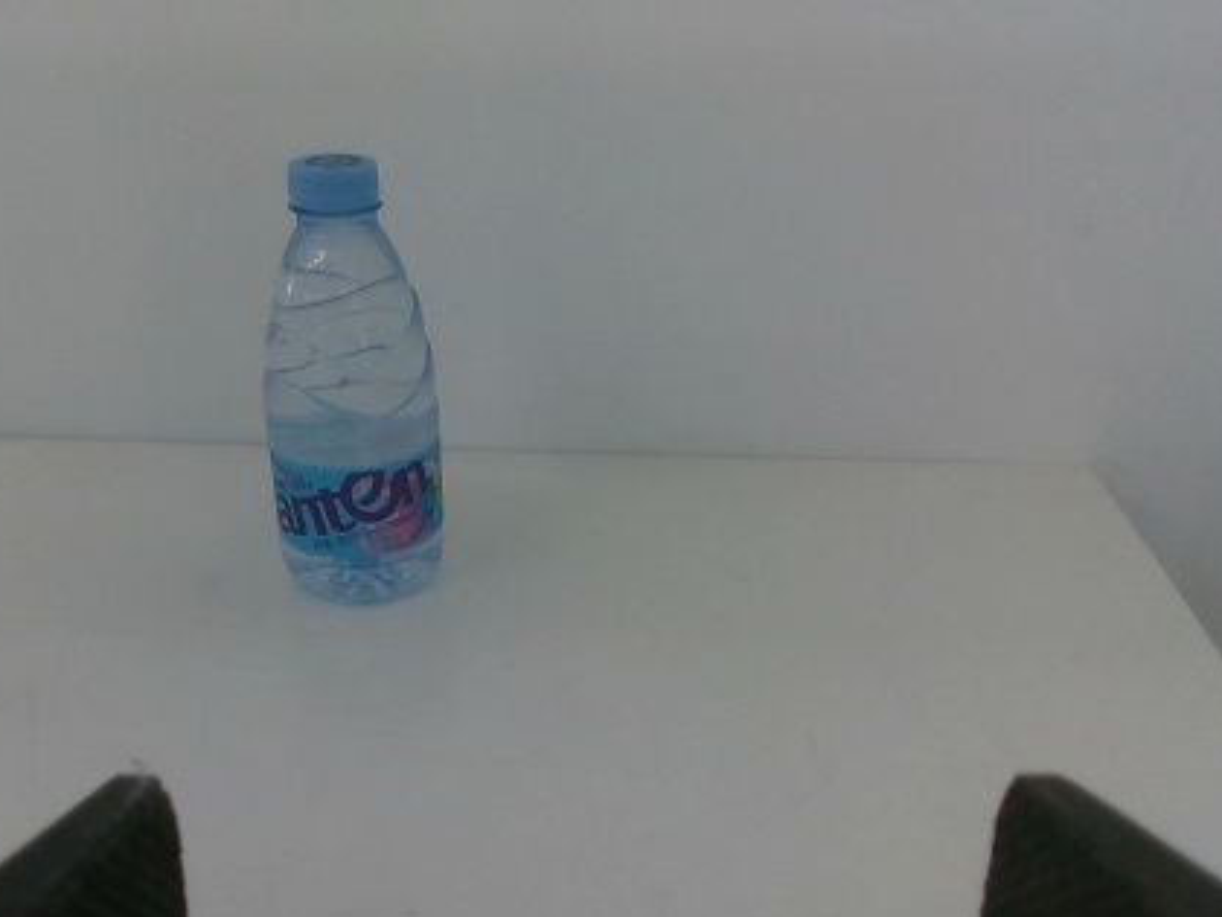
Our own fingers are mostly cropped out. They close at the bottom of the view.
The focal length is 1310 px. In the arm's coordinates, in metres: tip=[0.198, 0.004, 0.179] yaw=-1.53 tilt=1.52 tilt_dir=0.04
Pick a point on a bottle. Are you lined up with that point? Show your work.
Bottle: at (350, 391)
Where the gripper would land, going straight down: below the image
Offset right in the image: about -0.065 m
Offset up in the image: about 0.363 m
Image right, in the arm's axes = (cos(yaw), sin(yaw)) = (cos(-1.53), sin(-1.53)) = (0.041, -0.999)
Image up, in the arm's axes = (-sin(yaw), cos(yaw)) = (0.999, 0.041)
Move = offset right * image right + offset up * image up = -0.065 * (0.041, -0.999) + 0.363 * (0.999, 0.041) = (0.360, 0.080) m
Goal = tip + move = (0.198, 0.004) + (0.360, 0.080) = (0.558, 0.084) m
Length of the move = sqrt(0.360^2 + 0.080^2) = 0.369 m
Lined up (within 0.02 m)? 0.369 >= 0.02, so no
